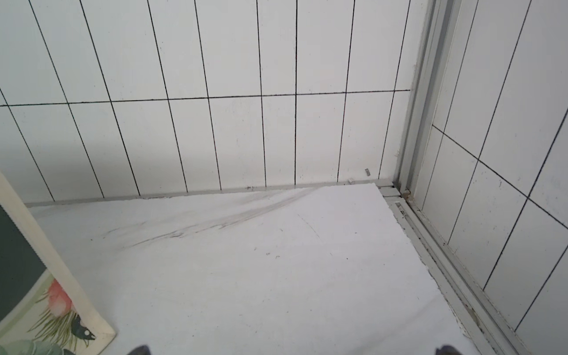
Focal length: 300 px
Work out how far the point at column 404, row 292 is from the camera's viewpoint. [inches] It's about 12.3 inches away.
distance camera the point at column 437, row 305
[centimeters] Its depth is about 29.6 centimeters.
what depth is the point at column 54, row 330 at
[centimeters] About 24.2 centimeters from the camera.
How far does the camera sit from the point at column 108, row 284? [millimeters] That's 337 millimeters.
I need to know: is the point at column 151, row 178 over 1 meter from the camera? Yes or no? no
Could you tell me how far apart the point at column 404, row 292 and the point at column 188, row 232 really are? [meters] It's about 0.283 meters.
